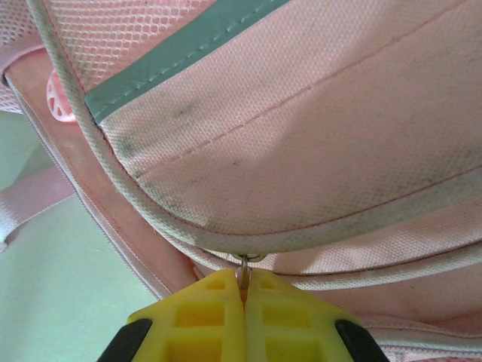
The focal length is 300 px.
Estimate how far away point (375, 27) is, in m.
0.089
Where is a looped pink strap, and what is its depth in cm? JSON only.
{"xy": [38, 192], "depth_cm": 19.7}
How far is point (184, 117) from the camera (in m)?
0.104
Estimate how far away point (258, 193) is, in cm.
10.2
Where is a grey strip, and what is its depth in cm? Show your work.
Location: (171, 49)
Endpoints: (173, 34), (193, 63)
Size in pixels = √((193 − 173)² + (63 − 34)²) = 35 px
Real size ≈ 1.3 cm
Distance = focal length × real size / size in pixels = 300 × 1.3 / 35 = 11.1 cm
